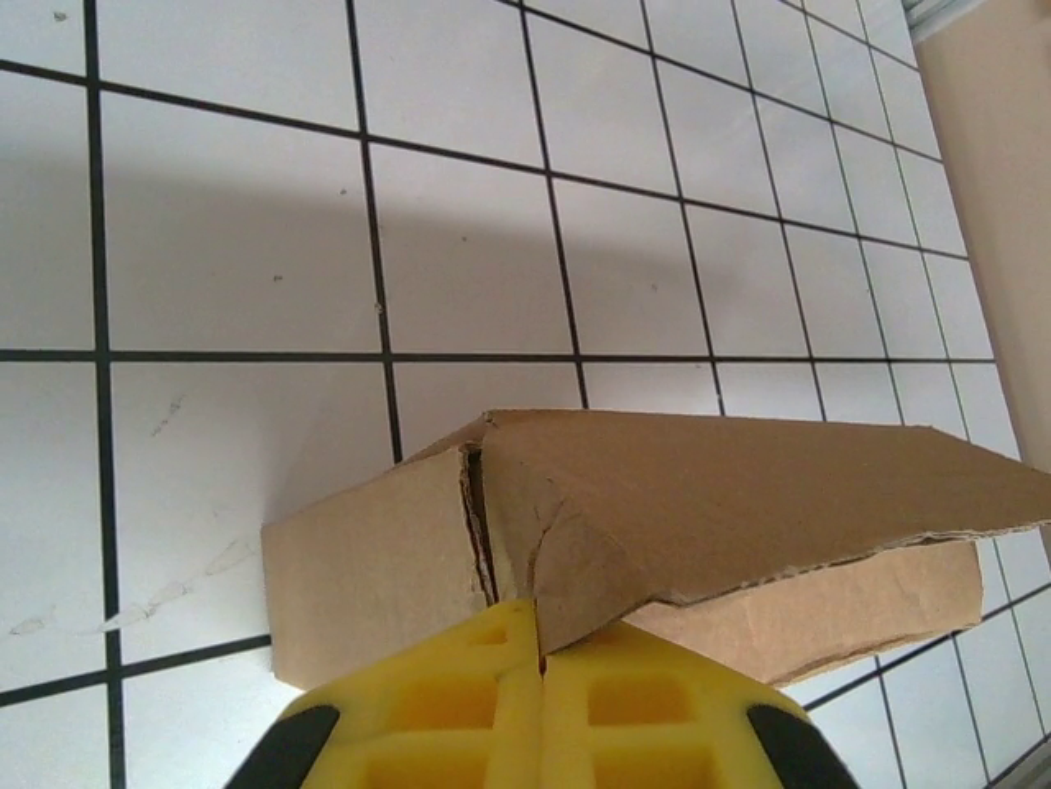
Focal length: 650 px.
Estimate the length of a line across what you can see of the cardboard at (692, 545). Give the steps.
Real span: about 21.2 cm
Edges: (263, 550), (969, 543)
Span in the image = sqrt((969 - 263)^2 + (550 - 543)^2) = 706 px
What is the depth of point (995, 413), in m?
0.574
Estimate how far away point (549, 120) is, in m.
0.347
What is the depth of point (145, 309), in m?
0.222
